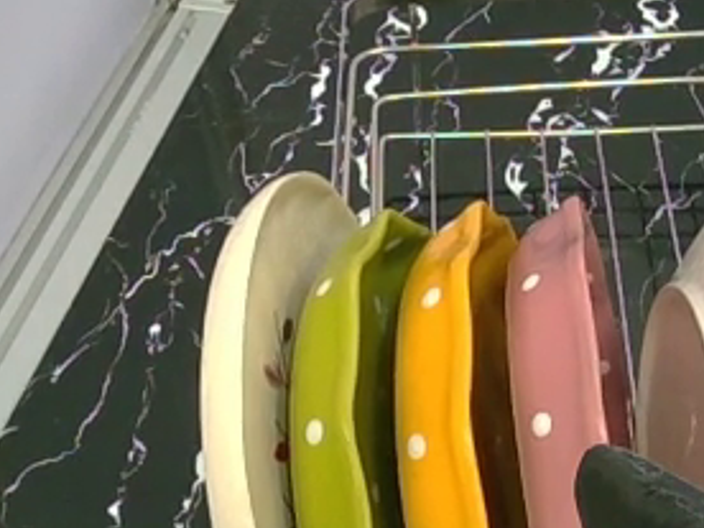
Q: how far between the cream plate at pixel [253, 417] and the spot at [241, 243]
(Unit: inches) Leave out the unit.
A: 2.1
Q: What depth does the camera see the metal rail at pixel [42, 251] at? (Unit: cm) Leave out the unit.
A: 58.6
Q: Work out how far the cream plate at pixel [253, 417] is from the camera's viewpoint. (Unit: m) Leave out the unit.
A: 0.262
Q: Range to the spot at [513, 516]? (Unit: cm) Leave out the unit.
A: 27.6
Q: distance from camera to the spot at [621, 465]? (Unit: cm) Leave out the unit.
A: 13.4
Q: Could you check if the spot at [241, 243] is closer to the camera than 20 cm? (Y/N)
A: N
